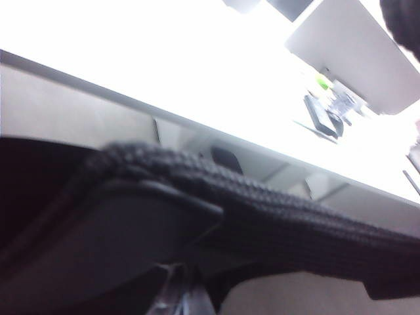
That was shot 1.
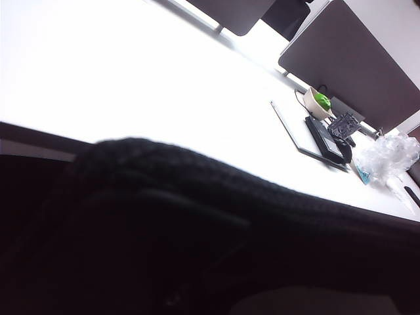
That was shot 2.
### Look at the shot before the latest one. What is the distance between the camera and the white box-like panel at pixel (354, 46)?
About 154 cm.

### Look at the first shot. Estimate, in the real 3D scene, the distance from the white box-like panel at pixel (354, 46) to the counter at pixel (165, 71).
About 131 cm.

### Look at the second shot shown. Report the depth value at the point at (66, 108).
About 38 cm.

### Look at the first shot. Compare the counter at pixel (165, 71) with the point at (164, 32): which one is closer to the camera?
The counter at pixel (165, 71).

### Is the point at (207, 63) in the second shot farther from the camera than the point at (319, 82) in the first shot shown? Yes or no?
No.

